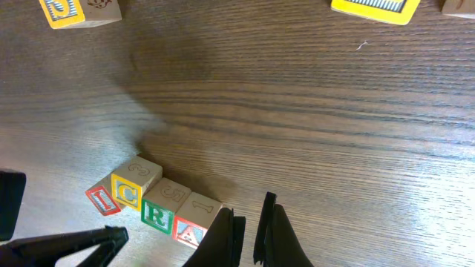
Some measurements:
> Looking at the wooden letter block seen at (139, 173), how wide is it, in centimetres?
I'd say 3.2 cm.
